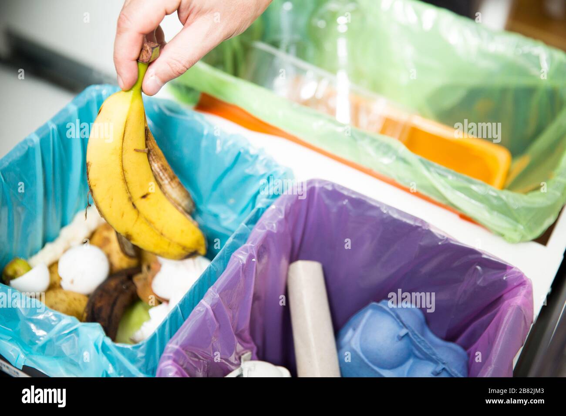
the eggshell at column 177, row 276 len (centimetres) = 6.0
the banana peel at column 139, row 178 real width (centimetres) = 7.3
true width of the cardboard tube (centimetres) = 3.5
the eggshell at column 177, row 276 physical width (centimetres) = 3.7
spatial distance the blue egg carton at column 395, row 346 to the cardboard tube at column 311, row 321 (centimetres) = 7.7
